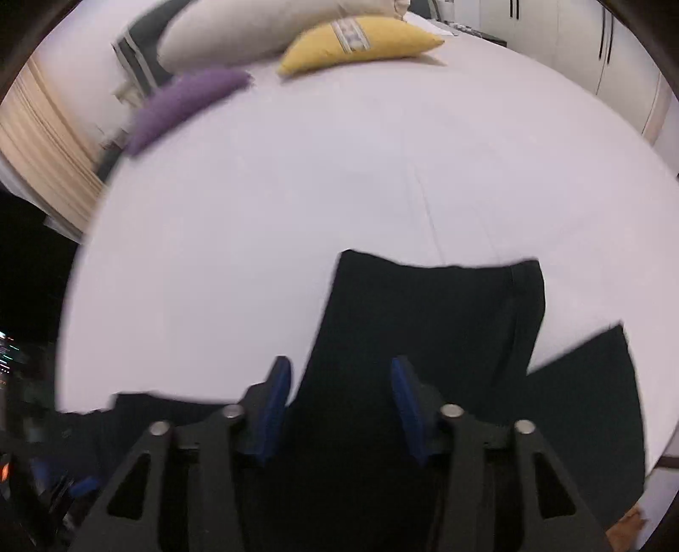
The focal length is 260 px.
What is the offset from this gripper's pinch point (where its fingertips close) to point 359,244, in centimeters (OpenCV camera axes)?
(1.5, -7.5, 9.0)

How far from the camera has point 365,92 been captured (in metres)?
0.373

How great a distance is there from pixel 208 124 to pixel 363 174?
464mm

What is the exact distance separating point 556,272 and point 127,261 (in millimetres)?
523

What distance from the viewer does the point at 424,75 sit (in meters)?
0.395

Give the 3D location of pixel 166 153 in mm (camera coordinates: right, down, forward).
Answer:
(-408, -322, 451)

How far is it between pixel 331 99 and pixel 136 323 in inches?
18.15

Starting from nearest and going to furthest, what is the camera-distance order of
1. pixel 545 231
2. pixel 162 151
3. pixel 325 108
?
pixel 545 231, pixel 325 108, pixel 162 151

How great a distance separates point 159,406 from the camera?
6.85 inches

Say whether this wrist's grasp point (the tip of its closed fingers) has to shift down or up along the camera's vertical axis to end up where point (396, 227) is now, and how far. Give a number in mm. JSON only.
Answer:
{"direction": "up", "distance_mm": 91}

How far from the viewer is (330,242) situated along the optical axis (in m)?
0.225

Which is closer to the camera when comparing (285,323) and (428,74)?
(285,323)

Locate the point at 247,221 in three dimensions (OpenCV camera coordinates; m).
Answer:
(-0.099, -0.074, 0.262)

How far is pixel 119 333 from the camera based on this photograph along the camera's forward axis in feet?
0.773

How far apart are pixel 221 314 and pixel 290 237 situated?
3.73 inches

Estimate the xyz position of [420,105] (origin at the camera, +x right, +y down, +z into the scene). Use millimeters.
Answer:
(127, -291, 323)

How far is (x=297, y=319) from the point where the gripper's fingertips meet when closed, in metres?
0.078

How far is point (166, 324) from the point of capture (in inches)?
8.79

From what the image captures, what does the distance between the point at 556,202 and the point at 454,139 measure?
150mm

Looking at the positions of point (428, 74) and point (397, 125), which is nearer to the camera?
point (397, 125)

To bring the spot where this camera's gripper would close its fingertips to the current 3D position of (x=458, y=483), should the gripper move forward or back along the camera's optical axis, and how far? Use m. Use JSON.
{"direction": "back", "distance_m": 0.088}

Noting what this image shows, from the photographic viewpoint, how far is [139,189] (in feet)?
1.309

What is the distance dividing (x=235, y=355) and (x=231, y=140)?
379 millimetres

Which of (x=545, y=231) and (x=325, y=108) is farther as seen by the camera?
(x=325, y=108)

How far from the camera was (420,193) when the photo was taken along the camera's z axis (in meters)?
0.234

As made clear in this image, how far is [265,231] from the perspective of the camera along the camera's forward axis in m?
0.249

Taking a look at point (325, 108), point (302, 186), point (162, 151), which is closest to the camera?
point (302, 186)
